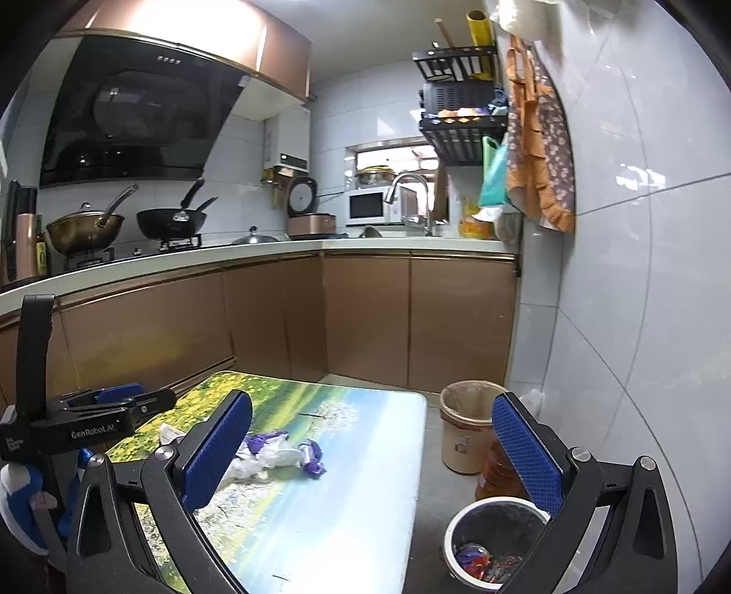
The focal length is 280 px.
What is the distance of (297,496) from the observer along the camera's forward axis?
0.338 m

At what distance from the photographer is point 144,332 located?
585 mm

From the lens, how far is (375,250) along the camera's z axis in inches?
49.09

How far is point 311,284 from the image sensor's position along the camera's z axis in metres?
1.312

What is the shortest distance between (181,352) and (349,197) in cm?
148.9

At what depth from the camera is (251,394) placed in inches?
24.37

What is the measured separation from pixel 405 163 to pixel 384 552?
2.026 m

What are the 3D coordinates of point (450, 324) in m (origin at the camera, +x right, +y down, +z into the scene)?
(0.339, 0.058, 1.184)

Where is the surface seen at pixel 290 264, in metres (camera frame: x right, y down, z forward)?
(-0.350, -0.201, 1.163)

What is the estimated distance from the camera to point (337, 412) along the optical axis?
22.06 inches

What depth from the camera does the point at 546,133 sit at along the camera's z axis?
0.596 m

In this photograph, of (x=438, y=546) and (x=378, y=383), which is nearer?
(x=438, y=546)

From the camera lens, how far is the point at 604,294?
42.5cm

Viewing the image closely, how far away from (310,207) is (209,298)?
1271 millimetres

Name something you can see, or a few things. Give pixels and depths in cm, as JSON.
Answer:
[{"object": "cabinets", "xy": [365, 320], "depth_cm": 134.9}]

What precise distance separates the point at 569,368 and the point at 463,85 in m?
1.272

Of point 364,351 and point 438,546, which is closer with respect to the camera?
point 438,546

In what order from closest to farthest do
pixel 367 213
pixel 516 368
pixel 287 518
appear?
pixel 287 518, pixel 516 368, pixel 367 213
